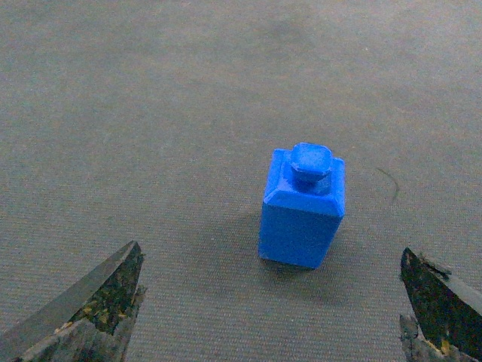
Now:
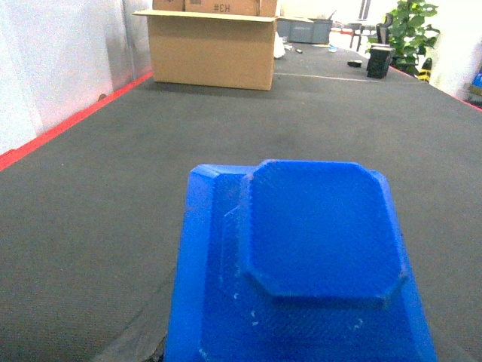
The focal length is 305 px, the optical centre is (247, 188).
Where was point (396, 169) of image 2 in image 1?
[459, 73]
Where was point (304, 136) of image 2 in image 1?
[318, 23]
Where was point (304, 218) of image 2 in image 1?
moved
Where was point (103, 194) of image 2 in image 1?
out of view
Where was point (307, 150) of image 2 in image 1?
[321, 44]
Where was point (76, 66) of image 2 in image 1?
out of view
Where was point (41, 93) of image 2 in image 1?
out of view
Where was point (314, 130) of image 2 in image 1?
[333, 12]
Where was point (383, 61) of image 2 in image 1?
out of view
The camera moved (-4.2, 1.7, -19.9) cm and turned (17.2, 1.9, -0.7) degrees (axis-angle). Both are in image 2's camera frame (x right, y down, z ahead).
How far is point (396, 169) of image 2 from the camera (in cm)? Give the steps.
Match in image 1: (459, 73)
Lens distortion: small
With the camera's turn undone = (459, 73) rotated by (-17.2, -1.9, 0.7) degrees = (433, 173)
Disparity in x = 433 - 396 = 37 px
Pixels from centre = 433 - 247 = 186 px
Depth = (focal length * move right - pixels from centre * move ahead) / disparity = (305 * (-4.2) - 186 * (-19.9)) / 37 = (-1281 - (-3701.4)) / 37 = 2420.4 / 37 = 65.4 cm
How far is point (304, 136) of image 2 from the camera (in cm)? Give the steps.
Match in image 1: (318, 23)
Lens distortion: small
With the camera's turn undone = (318, 23) rotated by (-17.2, -1.9, 0.7) degrees = (302, 129)
Disparity in y = 129 - 136 = -7 px, too small to triangulate
Depth ~ 78.5 cm
